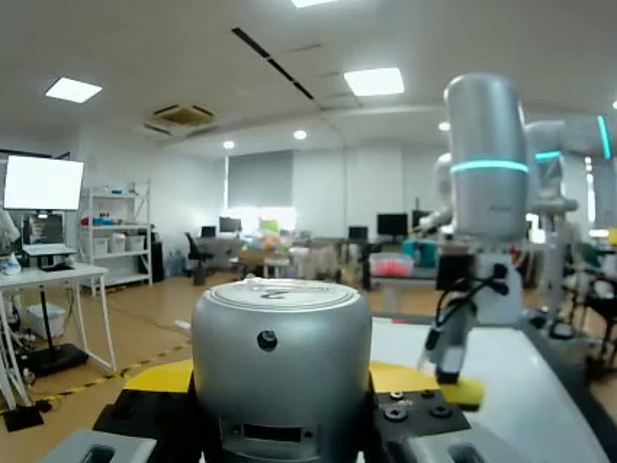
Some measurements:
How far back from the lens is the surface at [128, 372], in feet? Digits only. 5.6
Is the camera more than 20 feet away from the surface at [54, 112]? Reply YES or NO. NO
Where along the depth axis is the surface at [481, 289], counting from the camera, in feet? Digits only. 0.9
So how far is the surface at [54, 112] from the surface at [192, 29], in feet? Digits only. 8.8
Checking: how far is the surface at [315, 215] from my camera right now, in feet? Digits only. 17.1
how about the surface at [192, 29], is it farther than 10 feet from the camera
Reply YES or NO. NO
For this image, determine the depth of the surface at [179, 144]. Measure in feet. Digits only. 16.1
